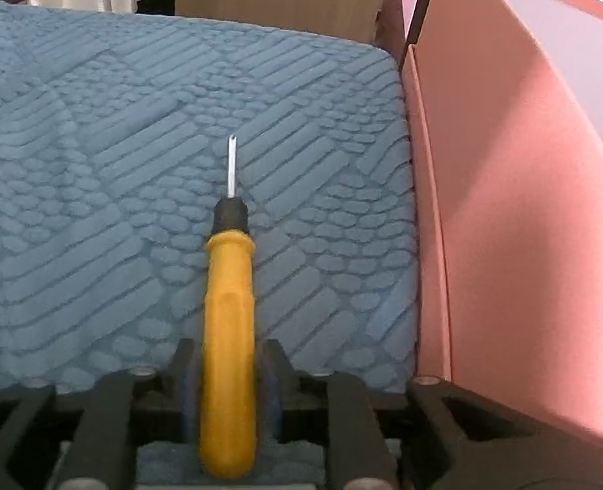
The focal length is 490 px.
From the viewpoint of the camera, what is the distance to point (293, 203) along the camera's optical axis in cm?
23.9

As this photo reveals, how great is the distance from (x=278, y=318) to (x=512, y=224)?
0.099 metres

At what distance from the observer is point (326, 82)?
31.6 cm

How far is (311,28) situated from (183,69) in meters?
0.697

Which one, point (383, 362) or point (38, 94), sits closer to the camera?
point (383, 362)

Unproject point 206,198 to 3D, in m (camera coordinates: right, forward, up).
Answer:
(-0.046, 0.232, 0.023)

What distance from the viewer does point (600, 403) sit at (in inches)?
3.20

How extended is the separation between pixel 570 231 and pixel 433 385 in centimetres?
5.5

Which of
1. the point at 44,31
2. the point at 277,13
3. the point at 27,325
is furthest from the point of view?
the point at 277,13

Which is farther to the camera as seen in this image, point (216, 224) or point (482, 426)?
point (216, 224)

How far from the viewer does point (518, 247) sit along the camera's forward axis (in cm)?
13.7

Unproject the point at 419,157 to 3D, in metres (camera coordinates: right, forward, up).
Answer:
(0.066, 0.260, 0.047)

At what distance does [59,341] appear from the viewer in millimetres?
171

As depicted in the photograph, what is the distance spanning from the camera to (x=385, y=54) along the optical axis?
0.357 m

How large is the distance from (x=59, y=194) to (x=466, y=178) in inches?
7.47

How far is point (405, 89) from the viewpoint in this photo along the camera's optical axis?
0.327 m

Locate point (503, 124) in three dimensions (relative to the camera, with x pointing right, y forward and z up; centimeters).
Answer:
(7.5, 16.3, 4.3)

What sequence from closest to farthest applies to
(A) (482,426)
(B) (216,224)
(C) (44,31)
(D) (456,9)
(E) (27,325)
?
1. (A) (482,426)
2. (E) (27,325)
3. (B) (216,224)
4. (D) (456,9)
5. (C) (44,31)

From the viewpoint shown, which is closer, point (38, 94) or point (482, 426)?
point (482, 426)

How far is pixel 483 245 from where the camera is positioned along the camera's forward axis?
164mm

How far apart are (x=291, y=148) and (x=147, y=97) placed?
0.097m

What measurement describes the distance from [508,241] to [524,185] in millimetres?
18

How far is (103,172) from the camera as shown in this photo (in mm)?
233
